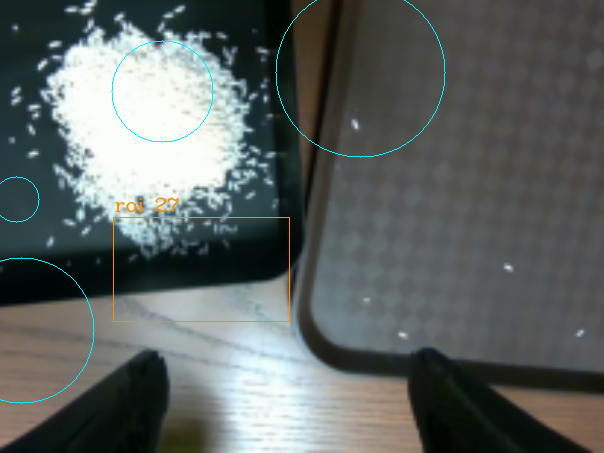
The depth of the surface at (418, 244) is 278mm.
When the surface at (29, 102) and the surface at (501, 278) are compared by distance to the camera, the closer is the surface at (29, 102).
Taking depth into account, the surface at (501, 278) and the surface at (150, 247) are 240mm apart.
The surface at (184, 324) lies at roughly 266mm from the camera.
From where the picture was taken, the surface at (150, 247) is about 250mm away.
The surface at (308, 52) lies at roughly 248mm from the camera.
